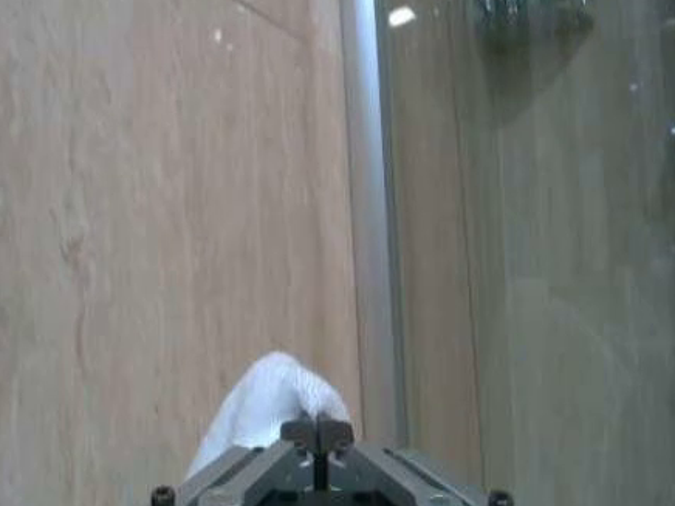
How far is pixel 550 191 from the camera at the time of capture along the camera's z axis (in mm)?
524

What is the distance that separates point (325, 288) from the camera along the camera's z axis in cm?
50.6

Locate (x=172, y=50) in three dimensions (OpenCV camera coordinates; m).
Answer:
(-0.117, -0.107, 0.346)

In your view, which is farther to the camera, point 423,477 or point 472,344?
point 472,344

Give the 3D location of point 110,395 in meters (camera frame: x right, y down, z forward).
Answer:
(-0.136, 0.064, 0.287)

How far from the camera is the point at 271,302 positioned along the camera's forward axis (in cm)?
42.8

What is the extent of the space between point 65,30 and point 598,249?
47.1 cm

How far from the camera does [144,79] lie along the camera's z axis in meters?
0.32

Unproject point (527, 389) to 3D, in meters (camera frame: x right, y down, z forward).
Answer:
(0.189, 0.103, 0.527)

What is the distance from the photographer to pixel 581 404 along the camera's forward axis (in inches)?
19.83

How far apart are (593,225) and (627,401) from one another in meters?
0.13

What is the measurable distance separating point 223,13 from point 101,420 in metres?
0.25

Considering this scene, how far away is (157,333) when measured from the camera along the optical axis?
320 mm

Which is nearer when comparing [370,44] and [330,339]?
[330,339]

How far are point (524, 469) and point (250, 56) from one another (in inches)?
15.84

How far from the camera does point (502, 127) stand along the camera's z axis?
1.792ft

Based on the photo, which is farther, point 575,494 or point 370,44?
point 370,44

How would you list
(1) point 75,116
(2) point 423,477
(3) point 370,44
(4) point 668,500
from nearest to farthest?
1. (2) point 423,477
2. (1) point 75,116
3. (4) point 668,500
4. (3) point 370,44

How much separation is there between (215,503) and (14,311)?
0.596ft

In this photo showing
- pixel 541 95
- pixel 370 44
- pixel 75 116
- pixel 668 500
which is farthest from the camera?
pixel 370 44

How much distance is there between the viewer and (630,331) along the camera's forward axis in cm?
48.8

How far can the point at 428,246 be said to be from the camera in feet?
1.90

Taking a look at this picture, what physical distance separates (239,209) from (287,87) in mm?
118
